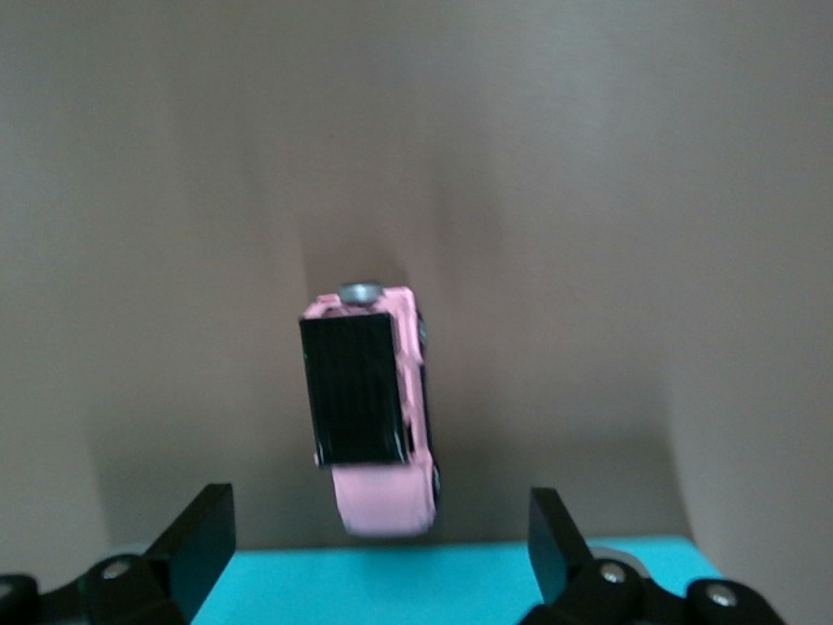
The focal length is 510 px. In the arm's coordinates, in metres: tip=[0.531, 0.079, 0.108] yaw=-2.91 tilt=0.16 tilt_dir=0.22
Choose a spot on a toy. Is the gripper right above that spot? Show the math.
Toy: pixel (368, 410)
Where the gripper would land: (417, 429)
Offset right in the picture ≈ -0.019 m
Offset up in the picture ≈ 0.012 m
Picture right, in the arm's axes = (cos(yaw), sin(yaw)) = (cos(-2.91), sin(-2.91)) = (-0.973, -0.230)
Picture up, in the arm's axes = (-sin(yaw), cos(yaw)) = (0.230, -0.973)
Move = offset right · picture right + offset up · picture up = -0.019 · (-0.973, -0.230) + 0.012 · (0.230, -0.973) = (0.021, -0.007) m
Goal = tip + move = (0.531, 0.079) + (0.021, -0.007) = (0.552, 0.072) m
Distance to move = √(0.021² + (-0.007)²) = 0.022 m
Lined up (within 0.02 m)? 0.022 ≥ 0.02, so no
